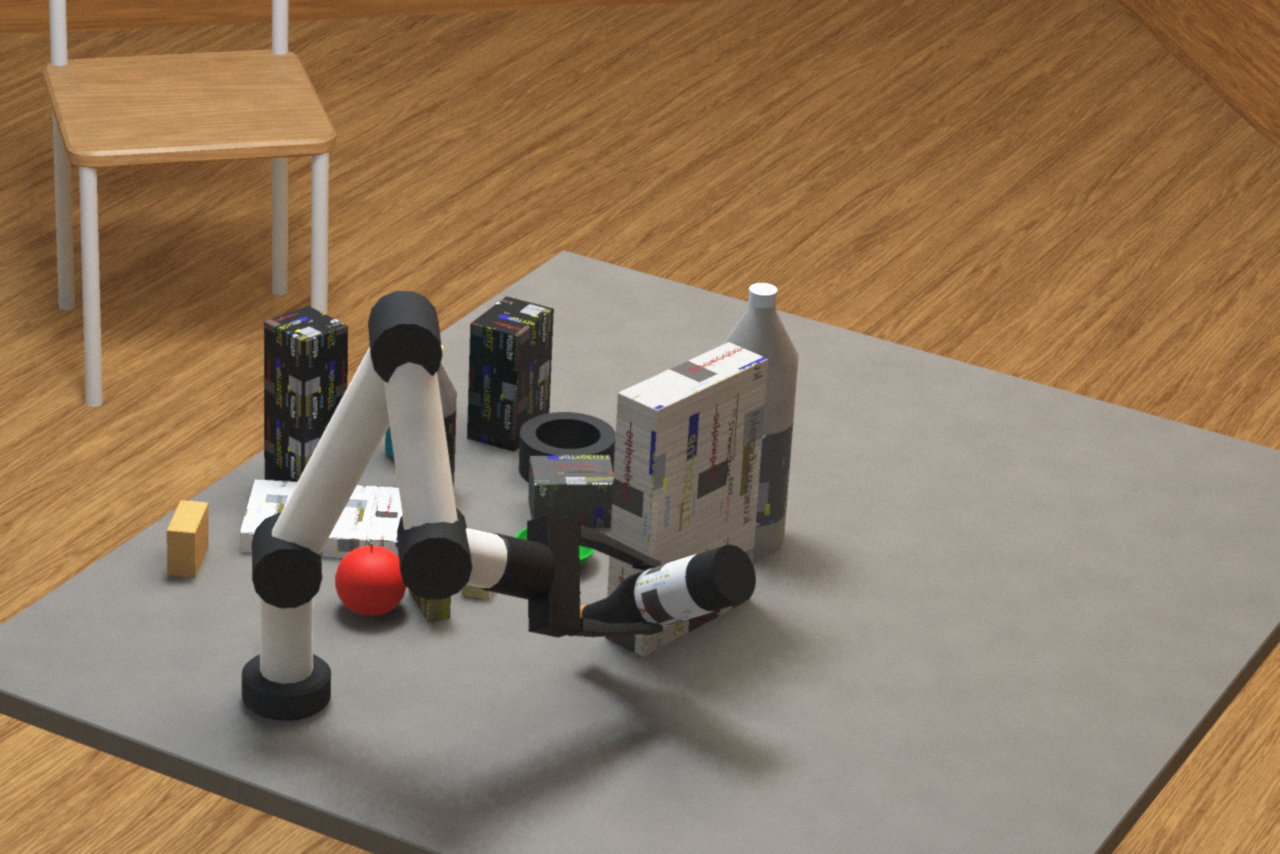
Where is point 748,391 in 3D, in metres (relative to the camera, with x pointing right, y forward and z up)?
(0.114, 3.546, 0.037)

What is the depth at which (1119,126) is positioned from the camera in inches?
274.66

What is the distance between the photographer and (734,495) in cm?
359.3

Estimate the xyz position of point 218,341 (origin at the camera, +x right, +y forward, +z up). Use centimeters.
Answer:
(-73.3, 587.3, 14.9)

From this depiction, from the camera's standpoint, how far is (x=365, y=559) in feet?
11.760

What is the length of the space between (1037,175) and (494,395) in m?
2.973

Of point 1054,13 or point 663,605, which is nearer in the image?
point 663,605

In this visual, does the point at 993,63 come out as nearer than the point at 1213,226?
No

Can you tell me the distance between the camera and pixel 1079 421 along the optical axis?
4.112 m

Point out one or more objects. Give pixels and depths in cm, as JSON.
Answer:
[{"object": "box", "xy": [687, 468], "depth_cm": 350.9}]

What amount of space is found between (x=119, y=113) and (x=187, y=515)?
202.3 centimetres

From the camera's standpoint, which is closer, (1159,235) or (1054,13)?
(1159,235)

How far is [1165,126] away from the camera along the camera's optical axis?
6.989 meters

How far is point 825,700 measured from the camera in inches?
138.19

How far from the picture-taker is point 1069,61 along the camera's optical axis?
729.7 cm

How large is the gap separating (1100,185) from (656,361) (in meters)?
2.675

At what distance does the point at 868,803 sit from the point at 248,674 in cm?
64.2

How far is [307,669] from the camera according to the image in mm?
3429
